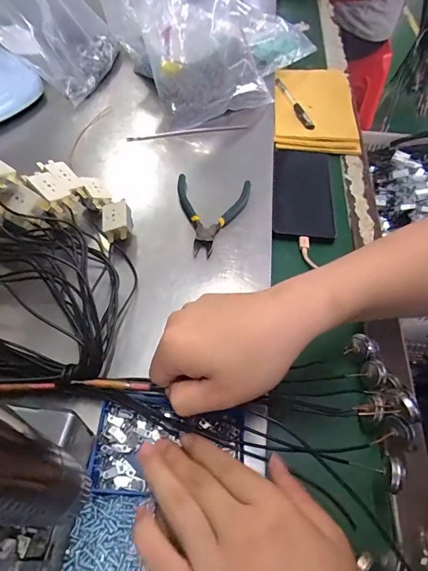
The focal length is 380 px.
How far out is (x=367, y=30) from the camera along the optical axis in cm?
121.6

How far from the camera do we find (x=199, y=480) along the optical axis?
0.24 metres

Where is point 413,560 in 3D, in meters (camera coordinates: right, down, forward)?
(0.149, 0.205, 0.282)

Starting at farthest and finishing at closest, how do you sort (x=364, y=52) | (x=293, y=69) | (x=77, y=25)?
(x=364, y=52) > (x=293, y=69) > (x=77, y=25)

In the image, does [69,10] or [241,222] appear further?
[69,10]

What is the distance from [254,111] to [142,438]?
50.0cm

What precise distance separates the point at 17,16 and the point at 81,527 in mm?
673

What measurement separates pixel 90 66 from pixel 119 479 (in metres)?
0.60

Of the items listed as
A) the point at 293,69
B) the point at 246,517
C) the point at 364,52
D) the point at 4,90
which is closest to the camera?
the point at 246,517

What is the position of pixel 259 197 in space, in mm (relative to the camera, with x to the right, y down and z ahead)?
(57, -110, 474)

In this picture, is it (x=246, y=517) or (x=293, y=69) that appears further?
(x=293, y=69)

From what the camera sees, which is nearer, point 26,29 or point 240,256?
point 240,256

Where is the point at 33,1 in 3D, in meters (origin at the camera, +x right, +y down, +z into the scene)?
(-0.260, -0.409, 0.545)

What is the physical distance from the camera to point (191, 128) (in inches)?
21.58

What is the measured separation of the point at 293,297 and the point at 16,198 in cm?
27.9

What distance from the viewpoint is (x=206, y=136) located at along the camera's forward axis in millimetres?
557

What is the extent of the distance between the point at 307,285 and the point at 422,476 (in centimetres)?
18.6

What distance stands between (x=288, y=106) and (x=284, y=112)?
14mm

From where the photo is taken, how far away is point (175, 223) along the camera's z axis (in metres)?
0.44

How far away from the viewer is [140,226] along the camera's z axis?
0.44m

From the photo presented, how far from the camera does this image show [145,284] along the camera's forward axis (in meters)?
0.39

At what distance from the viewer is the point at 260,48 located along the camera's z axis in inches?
25.26

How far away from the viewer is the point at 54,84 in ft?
1.88
